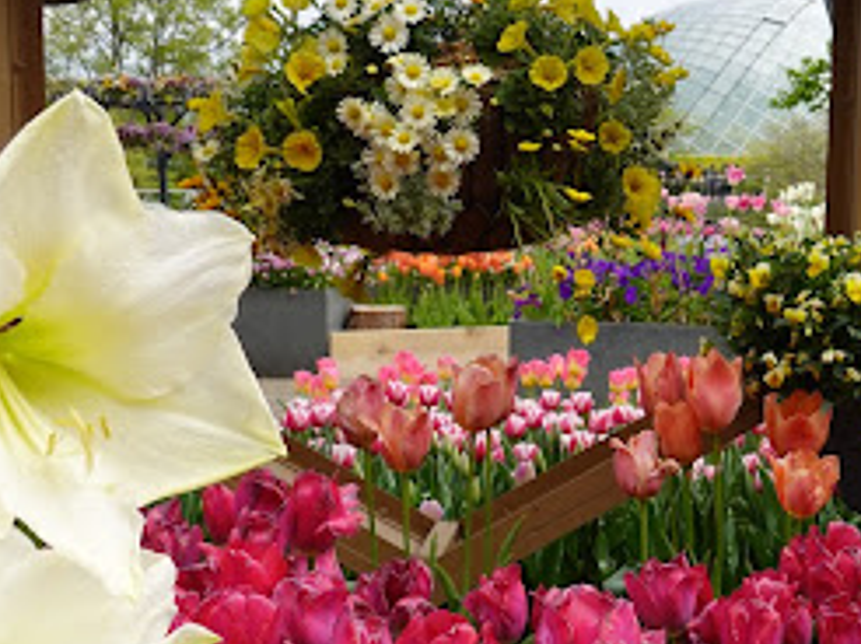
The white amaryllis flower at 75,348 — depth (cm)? approximately 108.7 cm
